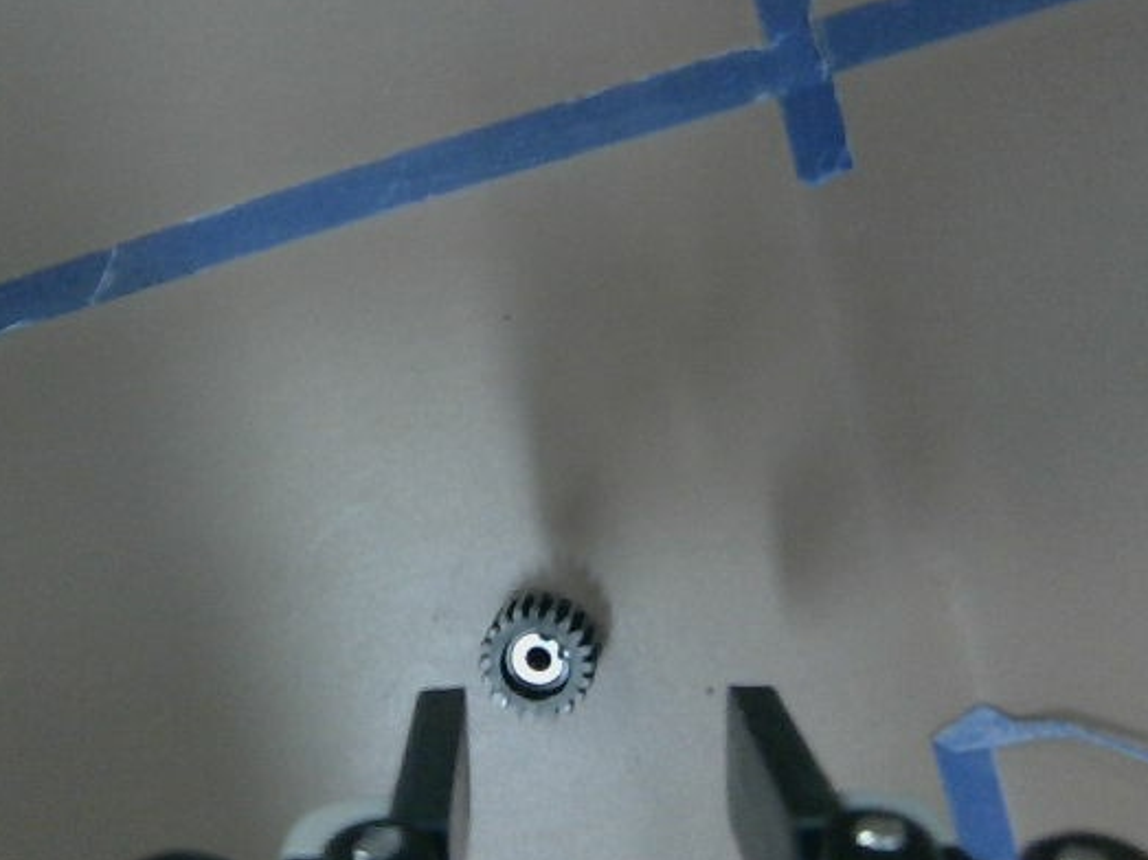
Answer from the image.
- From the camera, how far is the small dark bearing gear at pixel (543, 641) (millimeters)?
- Somewhere near 191 millimeters.
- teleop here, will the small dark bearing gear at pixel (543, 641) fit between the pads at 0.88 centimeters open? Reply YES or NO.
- NO
